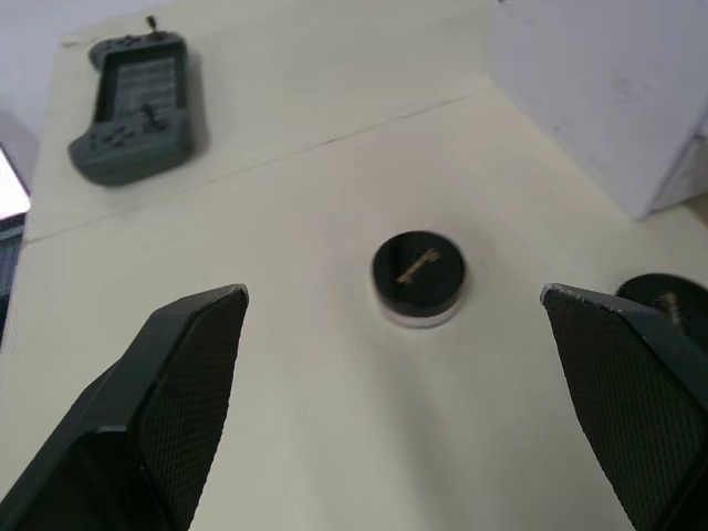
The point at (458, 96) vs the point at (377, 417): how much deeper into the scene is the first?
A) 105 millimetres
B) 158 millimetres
B
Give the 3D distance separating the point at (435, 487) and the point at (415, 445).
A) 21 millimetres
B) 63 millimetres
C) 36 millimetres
A
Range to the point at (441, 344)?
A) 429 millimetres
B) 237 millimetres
B
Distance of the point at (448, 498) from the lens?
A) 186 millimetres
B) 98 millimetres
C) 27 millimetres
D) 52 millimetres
A
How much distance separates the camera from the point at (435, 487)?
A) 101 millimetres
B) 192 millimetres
B
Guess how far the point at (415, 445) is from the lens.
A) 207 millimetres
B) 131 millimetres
A
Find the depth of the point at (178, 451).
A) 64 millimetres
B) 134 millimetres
A
